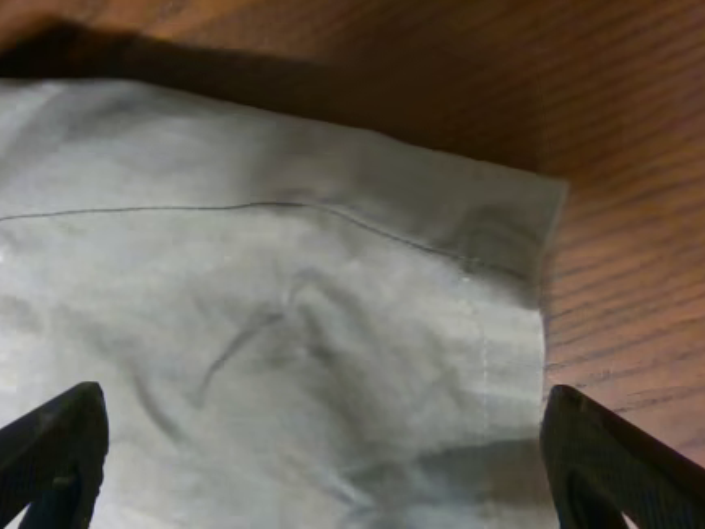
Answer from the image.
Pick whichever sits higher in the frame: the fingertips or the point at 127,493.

In the frame, the fingertips appear higher than the point at 127,493.

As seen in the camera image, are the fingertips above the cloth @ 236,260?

No.

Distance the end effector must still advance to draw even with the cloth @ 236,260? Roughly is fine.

Approximately 8 centimetres.

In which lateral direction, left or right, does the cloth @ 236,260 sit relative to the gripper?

Confirmed: left.

